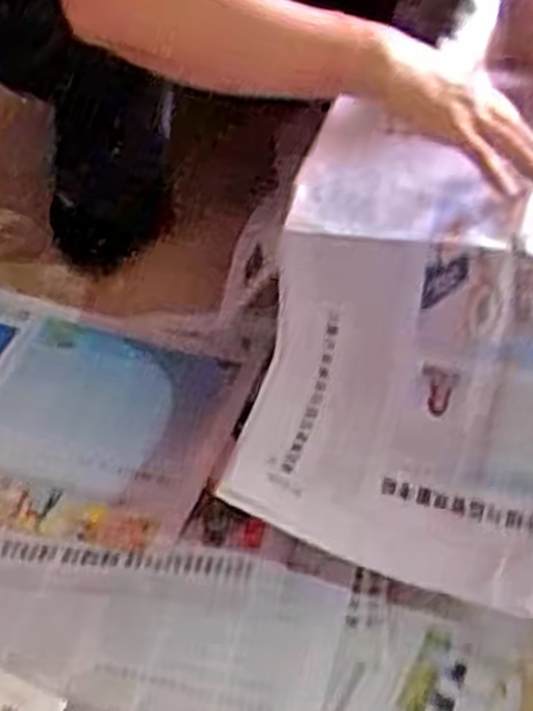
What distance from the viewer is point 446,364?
784 mm

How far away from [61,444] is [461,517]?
1.265 feet

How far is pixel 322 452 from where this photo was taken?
0.800 metres

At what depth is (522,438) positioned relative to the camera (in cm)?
75.0

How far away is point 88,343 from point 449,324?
0.402 m

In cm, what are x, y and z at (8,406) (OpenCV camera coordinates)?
(-25.3, 5.2, 96.4)

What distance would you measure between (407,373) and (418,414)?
0.036m

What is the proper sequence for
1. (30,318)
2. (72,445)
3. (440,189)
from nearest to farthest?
(440,189) → (72,445) → (30,318)

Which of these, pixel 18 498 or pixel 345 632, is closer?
pixel 345 632

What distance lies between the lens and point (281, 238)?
0.857 meters

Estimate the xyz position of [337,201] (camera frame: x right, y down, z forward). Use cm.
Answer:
(5.7, -12.1, 80.4)

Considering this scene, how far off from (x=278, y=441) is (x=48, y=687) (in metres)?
0.269

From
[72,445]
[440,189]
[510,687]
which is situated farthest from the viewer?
[72,445]

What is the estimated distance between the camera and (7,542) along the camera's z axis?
0.846 m

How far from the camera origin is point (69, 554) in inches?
32.41

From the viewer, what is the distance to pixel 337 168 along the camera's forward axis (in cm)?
80.7

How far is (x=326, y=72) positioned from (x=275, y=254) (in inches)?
6.38

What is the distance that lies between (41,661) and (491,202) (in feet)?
1.658

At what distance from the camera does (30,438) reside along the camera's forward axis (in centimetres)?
93.0

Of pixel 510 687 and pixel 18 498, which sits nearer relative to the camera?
pixel 510 687

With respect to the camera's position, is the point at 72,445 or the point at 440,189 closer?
the point at 440,189

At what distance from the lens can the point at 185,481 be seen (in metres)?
0.859

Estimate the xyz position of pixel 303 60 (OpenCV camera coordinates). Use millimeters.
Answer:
(28, -216, 763)
